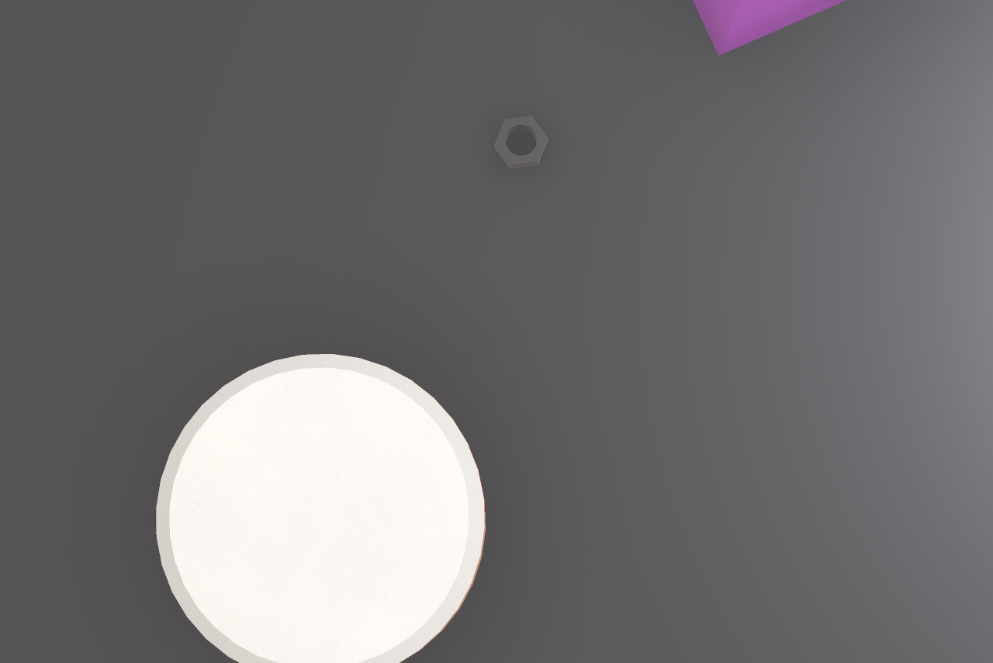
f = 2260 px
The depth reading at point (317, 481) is 58.0 centimeters.
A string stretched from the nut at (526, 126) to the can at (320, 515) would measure 12.3 centimeters.
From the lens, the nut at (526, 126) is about 62.0 centimeters away.
